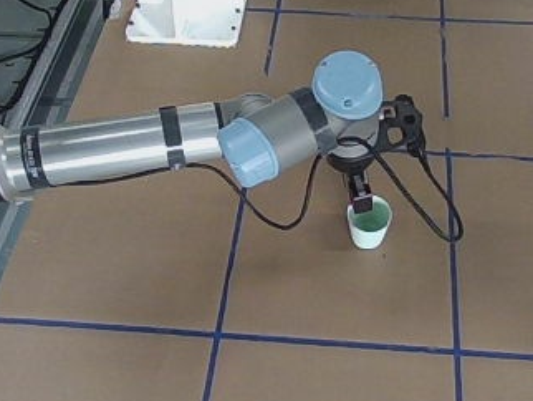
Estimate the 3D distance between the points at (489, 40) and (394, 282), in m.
0.663
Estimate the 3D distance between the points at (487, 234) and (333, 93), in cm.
59.0
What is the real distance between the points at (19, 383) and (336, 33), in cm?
95.1
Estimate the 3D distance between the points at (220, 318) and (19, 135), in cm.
46.8
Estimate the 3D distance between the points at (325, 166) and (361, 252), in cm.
20.2
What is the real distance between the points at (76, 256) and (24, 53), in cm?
162.6
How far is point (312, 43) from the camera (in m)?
1.418
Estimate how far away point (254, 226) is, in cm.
113.9
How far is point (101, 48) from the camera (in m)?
1.401
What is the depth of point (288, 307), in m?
1.050
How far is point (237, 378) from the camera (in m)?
0.982
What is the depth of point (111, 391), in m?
0.973
